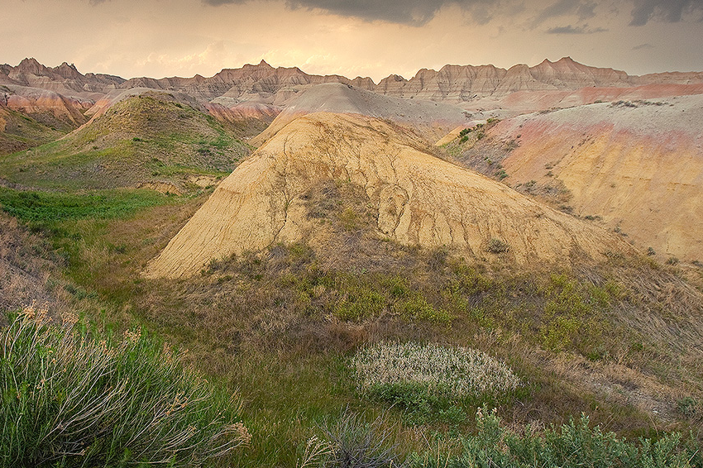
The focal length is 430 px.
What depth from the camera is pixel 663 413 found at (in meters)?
7.22

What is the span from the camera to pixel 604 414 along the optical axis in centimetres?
676

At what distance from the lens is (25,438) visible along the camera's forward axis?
6.99 ft

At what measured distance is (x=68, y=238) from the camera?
15.0m

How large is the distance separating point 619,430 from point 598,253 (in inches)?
298

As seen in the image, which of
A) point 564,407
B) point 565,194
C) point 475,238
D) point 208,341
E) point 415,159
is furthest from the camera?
point 565,194

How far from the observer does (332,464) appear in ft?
11.4

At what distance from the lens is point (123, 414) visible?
2510 mm

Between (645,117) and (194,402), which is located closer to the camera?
(194,402)

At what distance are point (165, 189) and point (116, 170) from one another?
25.8ft

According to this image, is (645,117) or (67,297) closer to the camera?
(67,297)

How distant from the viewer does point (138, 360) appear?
3.01m

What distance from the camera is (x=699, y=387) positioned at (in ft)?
29.1

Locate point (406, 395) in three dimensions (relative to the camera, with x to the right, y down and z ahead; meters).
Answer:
(0.73, 2.35, 6.59)

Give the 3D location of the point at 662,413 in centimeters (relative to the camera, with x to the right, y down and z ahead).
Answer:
(439, 259, 717)

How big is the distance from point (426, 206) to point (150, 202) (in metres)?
17.4

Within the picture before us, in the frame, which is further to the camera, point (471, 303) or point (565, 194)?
point (565, 194)

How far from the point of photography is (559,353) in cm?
913

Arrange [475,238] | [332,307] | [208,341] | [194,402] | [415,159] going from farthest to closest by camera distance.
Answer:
[415,159] > [475,238] > [332,307] > [208,341] > [194,402]

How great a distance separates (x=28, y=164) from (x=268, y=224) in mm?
35003

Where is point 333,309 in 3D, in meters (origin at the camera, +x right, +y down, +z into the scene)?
(-0.48, 1.66, 9.62)

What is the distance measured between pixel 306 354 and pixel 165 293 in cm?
488

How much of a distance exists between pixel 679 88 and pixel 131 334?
9343cm
